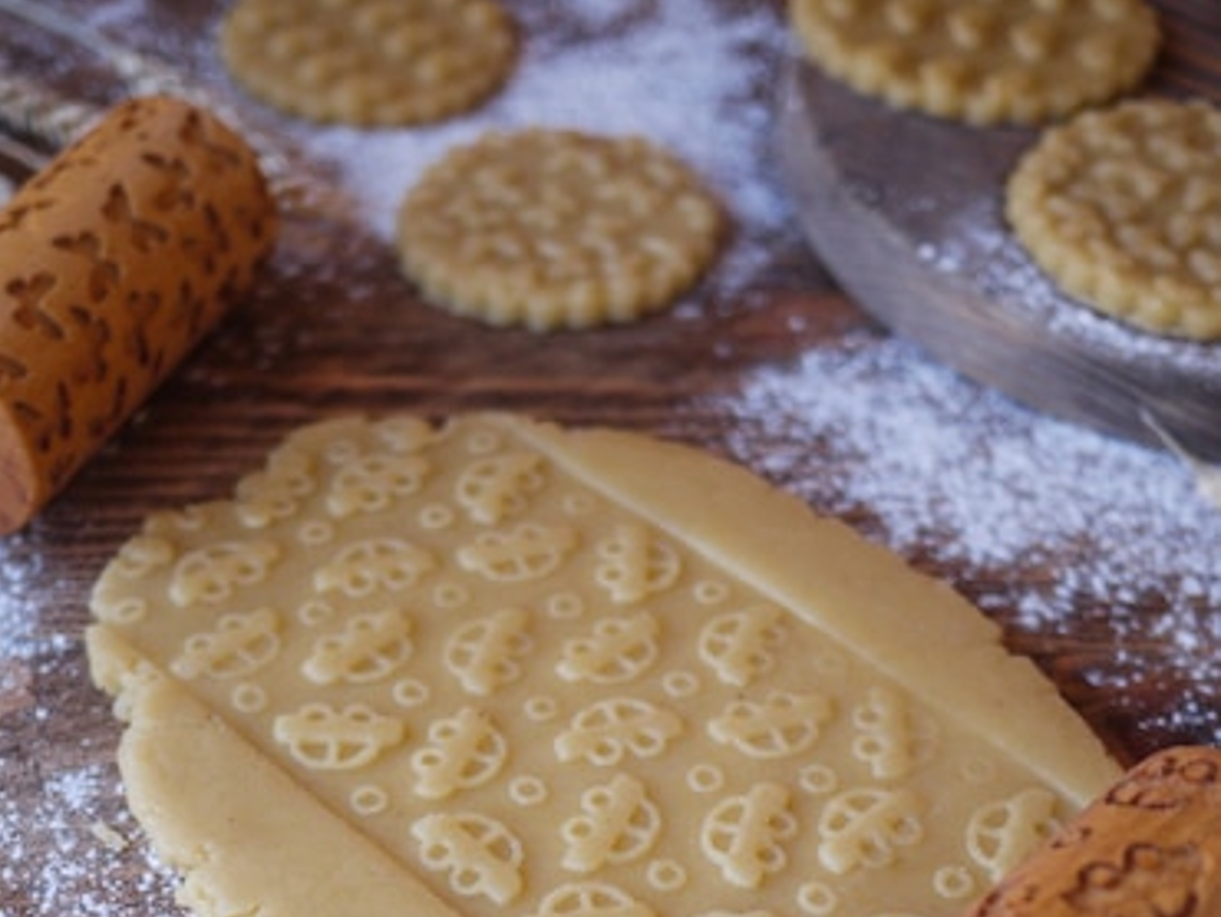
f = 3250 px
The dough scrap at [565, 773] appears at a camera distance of 0.492 metres.
